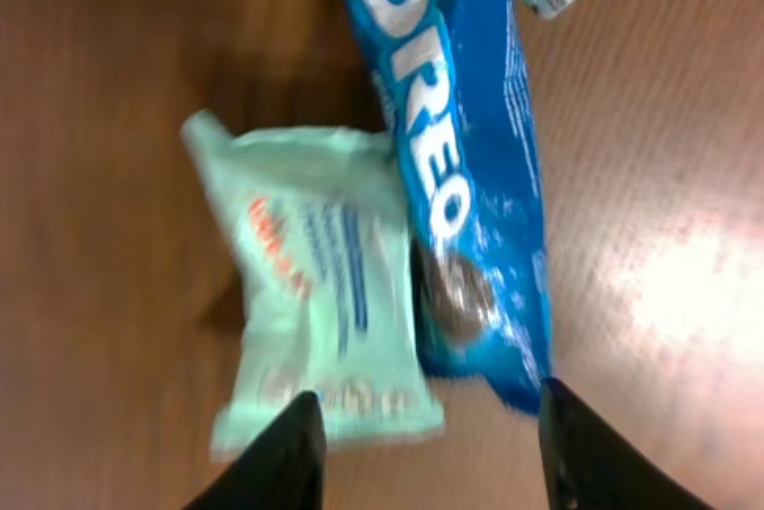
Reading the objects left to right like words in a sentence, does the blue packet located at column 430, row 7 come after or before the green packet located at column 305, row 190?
after

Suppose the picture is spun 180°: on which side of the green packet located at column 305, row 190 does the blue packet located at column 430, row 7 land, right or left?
left

